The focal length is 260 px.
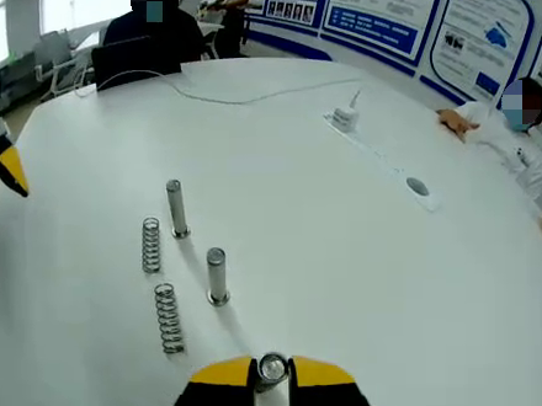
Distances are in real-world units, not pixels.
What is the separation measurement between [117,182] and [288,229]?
20.6 cm

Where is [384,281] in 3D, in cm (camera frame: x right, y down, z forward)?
(10.9, 7.2, 22.1)

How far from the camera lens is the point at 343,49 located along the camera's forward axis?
2279mm

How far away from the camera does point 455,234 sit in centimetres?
29.2

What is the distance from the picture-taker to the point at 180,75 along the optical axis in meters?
0.578

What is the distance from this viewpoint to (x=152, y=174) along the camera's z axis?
0.285 meters

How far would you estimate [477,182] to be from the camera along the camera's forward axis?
0.440m

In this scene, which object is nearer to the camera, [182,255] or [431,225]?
[182,255]

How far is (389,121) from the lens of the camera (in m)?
0.544

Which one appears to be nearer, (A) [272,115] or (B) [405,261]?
(B) [405,261]

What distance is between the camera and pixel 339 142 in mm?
405

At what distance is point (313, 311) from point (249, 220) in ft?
0.351

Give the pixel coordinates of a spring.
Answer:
[270, 367]

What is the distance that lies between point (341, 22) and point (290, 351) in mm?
2875

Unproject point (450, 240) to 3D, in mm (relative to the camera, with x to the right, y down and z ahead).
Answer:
(237, 42, 282)

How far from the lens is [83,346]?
135 mm

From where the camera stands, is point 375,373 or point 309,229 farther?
point 309,229

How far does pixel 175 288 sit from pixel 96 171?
0.207 meters
